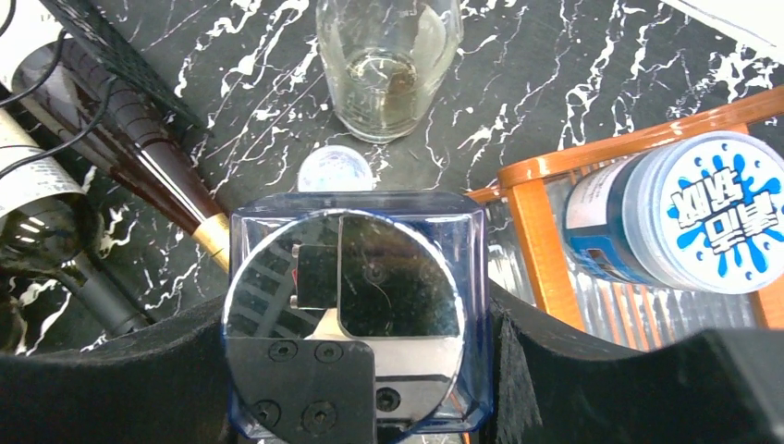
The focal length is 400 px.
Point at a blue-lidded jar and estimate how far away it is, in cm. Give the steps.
Pixel: (673, 219)
Edge pixels: (673, 144), (673, 287)
Span in the image = 287 − 144 = 143 px
Actual span ≈ 5.7 cm
Distance from the camera = focal length × actual span ÷ span in the image = 400 × 5.7 ÷ 143 = 15.9 cm
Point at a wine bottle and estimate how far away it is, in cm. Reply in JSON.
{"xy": [50, 221], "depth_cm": 27.9}
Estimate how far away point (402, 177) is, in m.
0.371
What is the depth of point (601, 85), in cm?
39.2
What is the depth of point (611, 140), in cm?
20.3
